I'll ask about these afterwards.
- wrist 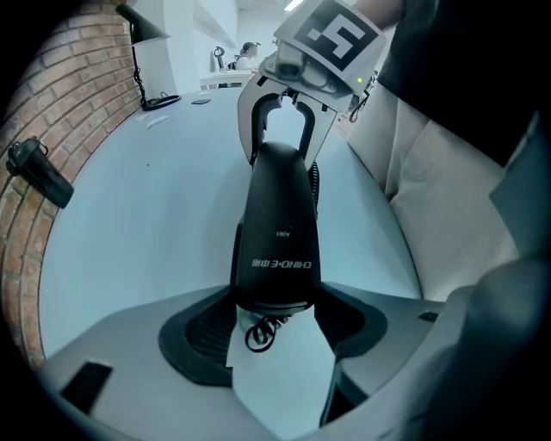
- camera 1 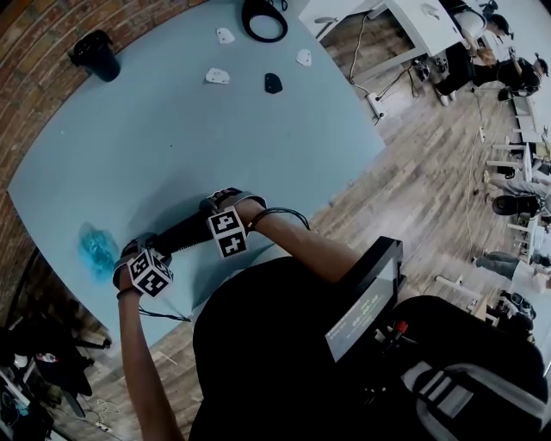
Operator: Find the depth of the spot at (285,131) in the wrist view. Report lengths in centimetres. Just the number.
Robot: 25.7
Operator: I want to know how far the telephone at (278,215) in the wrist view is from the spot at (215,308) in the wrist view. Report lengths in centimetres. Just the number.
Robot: 7.7
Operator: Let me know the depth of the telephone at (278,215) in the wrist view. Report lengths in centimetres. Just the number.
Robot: 9.7
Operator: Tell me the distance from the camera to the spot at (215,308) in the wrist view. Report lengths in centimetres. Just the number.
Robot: 6.9
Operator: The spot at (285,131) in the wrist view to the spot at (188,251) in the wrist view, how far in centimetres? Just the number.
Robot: 29.2
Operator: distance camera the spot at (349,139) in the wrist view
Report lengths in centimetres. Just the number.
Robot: 27.5
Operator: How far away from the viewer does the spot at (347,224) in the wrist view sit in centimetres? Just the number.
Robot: 16.3
